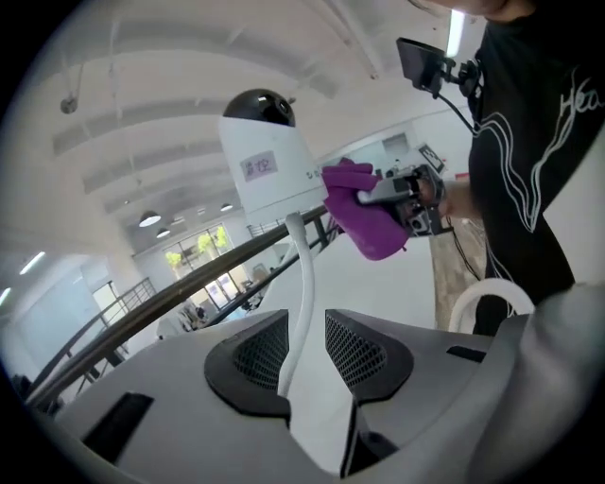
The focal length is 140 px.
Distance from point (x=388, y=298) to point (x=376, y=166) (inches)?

About 224.8 inches.

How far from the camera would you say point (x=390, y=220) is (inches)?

Around 7.2 inches.

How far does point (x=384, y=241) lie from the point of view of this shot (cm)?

Point (x=384, y=241) sits about 17.5 centimeters away.

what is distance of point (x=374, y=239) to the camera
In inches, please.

7.1 inches, roughly.

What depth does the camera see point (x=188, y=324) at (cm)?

Somewhere near 517.6 centimeters.

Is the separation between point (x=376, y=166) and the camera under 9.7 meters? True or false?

true

